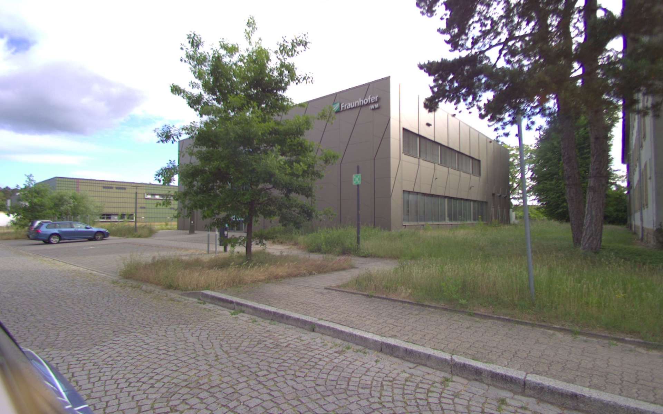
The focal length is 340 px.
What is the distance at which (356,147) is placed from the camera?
2281 cm

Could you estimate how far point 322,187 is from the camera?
9.45 meters

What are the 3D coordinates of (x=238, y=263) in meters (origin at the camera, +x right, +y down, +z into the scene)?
(-2.66, 1.70, 10.44)

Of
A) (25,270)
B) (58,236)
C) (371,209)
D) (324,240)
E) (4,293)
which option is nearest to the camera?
(4,293)

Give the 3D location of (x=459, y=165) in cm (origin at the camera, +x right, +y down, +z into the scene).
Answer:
(1176, -345, 3043)

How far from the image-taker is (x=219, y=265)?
10400 millimetres

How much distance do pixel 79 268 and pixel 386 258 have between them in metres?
10.7

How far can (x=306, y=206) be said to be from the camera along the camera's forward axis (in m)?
10.7

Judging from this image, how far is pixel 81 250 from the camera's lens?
18.6 meters

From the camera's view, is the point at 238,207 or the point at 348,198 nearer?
the point at 238,207

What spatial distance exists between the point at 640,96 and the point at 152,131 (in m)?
10.9

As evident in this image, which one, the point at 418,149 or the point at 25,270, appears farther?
the point at 418,149

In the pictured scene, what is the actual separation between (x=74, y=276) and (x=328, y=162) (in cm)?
792

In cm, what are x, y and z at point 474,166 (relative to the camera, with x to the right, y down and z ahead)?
(1468, -377, 3403)

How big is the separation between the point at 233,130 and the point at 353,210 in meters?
15.3

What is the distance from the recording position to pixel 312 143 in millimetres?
9987

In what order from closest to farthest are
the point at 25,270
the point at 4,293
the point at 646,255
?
the point at 4,293
the point at 646,255
the point at 25,270

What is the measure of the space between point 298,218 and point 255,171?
6.02 feet

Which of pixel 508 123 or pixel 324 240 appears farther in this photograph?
pixel 324 240

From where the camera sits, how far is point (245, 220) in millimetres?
9882

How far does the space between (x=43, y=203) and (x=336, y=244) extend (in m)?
30.9

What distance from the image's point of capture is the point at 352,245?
46.0 ft

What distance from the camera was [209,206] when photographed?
30.4 feet
